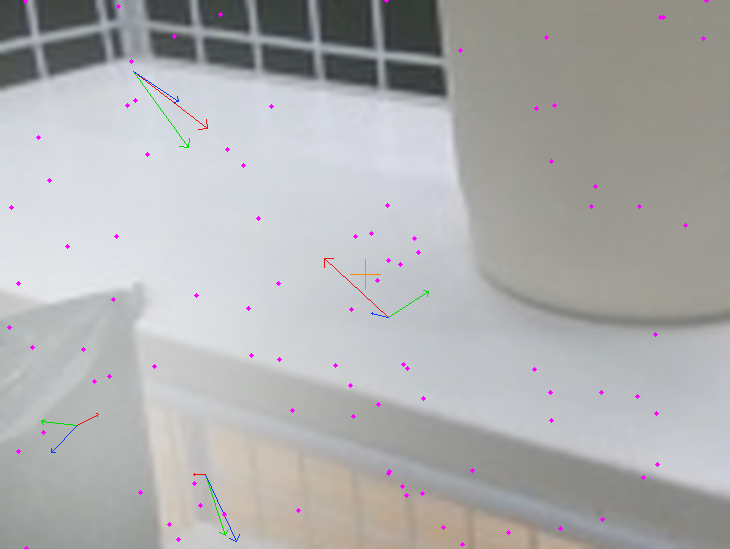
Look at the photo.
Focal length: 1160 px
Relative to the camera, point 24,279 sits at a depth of 240 millimeters.
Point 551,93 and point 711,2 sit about 30 millimeters from each other.
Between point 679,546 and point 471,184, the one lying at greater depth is point 471,184.
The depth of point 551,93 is 186 millimeters.
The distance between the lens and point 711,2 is 171 millimeters.
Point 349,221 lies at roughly 256 millimeters from the camera.
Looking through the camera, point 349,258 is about 237 millimeters away.
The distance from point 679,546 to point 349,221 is 120 millimeters.
